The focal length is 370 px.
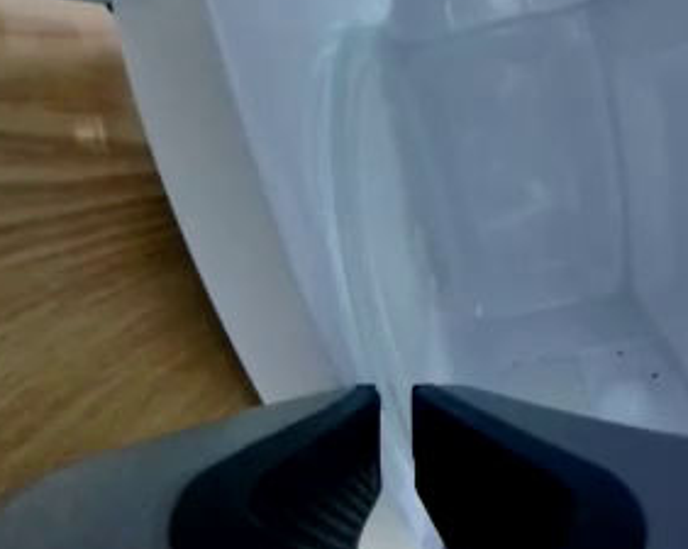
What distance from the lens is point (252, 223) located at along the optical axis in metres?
0.091

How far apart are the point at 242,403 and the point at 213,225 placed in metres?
0.078

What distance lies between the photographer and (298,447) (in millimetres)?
80

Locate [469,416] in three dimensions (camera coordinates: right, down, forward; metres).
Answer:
(0.029, 0.035, 0.085)

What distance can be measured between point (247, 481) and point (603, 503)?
0.062m

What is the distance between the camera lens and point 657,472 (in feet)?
0.163

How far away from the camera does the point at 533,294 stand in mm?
331

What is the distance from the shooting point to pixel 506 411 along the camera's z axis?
0.084 m

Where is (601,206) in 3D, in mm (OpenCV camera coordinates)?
(233, -56, 280)

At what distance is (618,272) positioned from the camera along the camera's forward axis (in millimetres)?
296

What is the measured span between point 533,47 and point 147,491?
1.163 ft

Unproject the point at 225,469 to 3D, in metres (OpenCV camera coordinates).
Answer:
(-0.023, 0.038, 0.069)

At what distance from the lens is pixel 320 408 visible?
98 millimetres

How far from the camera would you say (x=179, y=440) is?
3.11 inches

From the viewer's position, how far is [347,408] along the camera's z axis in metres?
0.101
